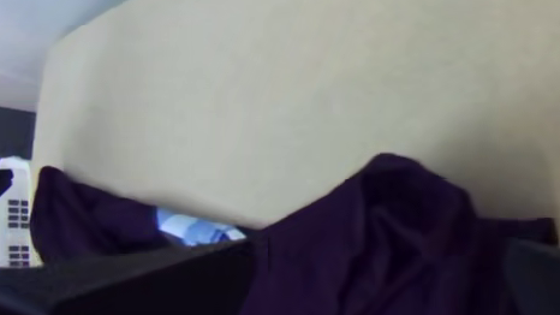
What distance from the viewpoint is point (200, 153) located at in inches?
13.67

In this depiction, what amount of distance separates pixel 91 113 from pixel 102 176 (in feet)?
0.305

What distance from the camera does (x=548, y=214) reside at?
0.580 feet

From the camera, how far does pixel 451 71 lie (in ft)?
0.715

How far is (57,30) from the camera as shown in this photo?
0.634m

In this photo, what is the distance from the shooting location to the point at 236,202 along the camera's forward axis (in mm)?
314

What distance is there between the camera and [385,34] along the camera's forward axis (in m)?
0.248

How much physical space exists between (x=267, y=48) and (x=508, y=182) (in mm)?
200

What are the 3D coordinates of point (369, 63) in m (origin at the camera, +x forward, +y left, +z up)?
(0.253, -0.055, 0.060)

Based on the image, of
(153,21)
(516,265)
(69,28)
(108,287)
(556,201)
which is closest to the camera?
(108,287)

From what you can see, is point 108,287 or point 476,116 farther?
point 476,116

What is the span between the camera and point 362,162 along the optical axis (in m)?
0.249

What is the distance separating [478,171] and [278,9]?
7.73 inches

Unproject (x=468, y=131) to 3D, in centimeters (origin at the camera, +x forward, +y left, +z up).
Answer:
(20.9, -10.2, 1.4)

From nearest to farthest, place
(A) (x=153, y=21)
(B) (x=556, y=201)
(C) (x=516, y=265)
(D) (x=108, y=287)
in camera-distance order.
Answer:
(D) (x=108, y=287), (C) (x=516, y=265), (B) (x=556, y=201), (A) (x=153, y=21)

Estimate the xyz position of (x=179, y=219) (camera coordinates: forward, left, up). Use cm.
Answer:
(32.4, 8.2, -4.9)

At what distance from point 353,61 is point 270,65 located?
0.072 m

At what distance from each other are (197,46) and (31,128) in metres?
1.504

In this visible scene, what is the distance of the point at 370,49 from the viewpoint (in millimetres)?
253

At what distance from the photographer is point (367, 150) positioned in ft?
0.813

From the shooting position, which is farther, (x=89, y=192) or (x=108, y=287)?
(x=89, y=192)

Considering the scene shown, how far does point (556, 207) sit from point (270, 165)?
19.0 cm

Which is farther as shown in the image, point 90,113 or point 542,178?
point 90,113
